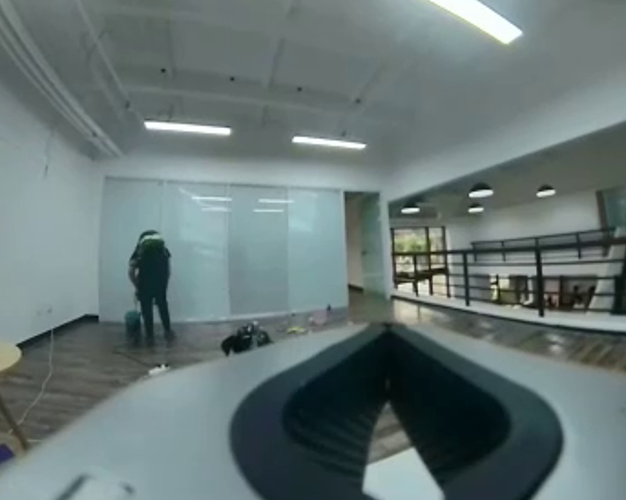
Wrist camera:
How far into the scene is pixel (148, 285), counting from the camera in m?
3.41 metres.
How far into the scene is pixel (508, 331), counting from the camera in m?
2.52 metres.
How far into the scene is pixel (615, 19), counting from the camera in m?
0.96 metres.
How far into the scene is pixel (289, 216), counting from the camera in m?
4.70 metres.
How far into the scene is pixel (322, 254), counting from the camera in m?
4.83 metres.
